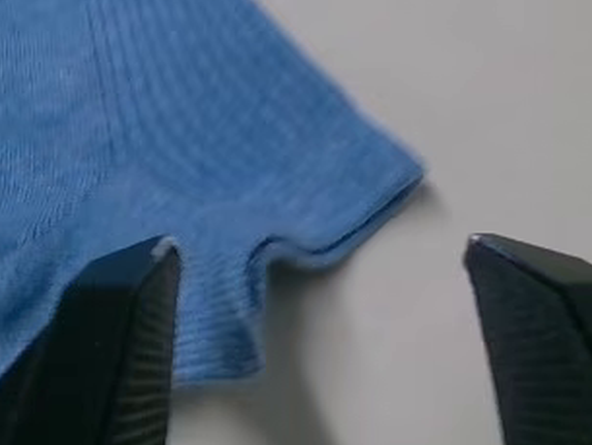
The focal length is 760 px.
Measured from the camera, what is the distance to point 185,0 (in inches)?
6.40

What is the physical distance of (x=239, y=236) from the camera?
0.13 m

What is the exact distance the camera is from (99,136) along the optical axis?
149 mm

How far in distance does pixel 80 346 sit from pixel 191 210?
7.2cm

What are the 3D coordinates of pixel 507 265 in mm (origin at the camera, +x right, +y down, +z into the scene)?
(25, 5, 89)

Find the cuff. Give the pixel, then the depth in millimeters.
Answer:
(303,206), 139 millimeters

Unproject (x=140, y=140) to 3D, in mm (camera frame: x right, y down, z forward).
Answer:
(-31, -16, 148)

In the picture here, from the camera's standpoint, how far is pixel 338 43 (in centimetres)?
16.2

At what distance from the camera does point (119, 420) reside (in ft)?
0.22

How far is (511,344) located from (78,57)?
4.39 inches

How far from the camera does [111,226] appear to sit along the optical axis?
0.462ft

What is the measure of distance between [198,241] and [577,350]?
3.02 inches

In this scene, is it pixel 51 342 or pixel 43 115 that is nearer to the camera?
pixel 51 342

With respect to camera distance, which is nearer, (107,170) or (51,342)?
(51,342)

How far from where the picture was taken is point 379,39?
0.527 feet

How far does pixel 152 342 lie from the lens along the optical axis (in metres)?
0.08

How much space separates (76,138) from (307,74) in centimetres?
4.8
